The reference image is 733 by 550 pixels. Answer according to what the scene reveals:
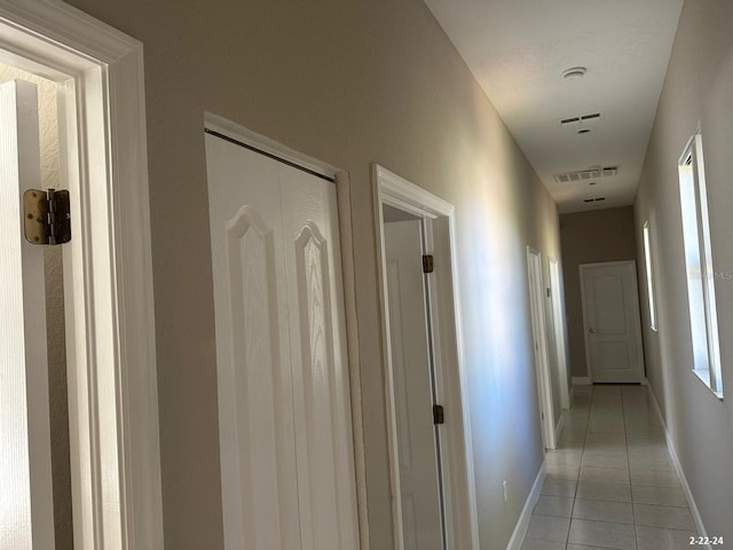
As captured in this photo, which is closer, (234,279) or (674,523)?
(234,279)

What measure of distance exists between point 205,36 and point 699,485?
3848mm

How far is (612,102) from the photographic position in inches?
167

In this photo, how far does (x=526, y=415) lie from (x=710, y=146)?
2737mm

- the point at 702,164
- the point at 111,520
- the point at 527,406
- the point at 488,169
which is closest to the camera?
the point at 111,520

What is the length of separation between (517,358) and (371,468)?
9.11 ft

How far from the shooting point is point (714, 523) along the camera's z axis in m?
2.98

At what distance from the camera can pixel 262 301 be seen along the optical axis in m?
1.33

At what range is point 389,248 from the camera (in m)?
2.66

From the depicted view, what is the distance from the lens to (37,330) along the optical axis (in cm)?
87

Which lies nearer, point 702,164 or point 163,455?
point 163,455

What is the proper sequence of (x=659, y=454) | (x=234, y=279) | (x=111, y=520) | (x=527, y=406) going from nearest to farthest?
1. (x=111, y=520)
2. (x=234, y=279)
3. (x=527, y=406)
4. (x=659, y=454)

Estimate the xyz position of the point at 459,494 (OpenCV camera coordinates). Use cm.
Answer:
(43, 100, 257)

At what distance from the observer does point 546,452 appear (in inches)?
230

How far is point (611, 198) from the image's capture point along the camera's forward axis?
8.66 meters

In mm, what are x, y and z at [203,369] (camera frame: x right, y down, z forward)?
(-306, 177, 1050)

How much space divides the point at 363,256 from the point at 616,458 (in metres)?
4.70

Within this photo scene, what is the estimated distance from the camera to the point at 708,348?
274 cm

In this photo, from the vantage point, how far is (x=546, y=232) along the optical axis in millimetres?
7059

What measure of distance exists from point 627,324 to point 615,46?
7.39m

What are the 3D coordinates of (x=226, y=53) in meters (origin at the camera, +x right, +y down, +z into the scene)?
(-0.29, -0.47, 1.18)

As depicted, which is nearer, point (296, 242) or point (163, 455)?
point (163, 455)

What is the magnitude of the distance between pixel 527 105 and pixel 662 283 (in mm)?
2066
